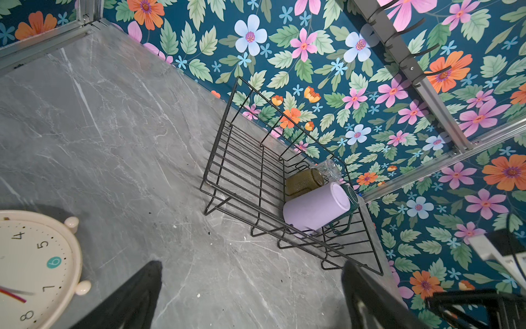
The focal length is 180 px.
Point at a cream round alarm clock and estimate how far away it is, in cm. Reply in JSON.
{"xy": [41, 256], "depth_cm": 18.5}
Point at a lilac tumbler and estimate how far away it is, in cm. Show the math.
Pixel: (309, 211)
Opposite edges: (286, 222), (347, 195)
Size in pixels = √((347 − 286)² + (222 − 195)²) = 67 px
Actual size ≈ 14.3 cm
Distance = focal length × actual size ÷ size in pixels = 180 × 14.3 ÷ 67 = 38.4 cm
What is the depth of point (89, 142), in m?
0.292
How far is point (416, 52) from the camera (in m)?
0.496
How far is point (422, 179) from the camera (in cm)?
78.5
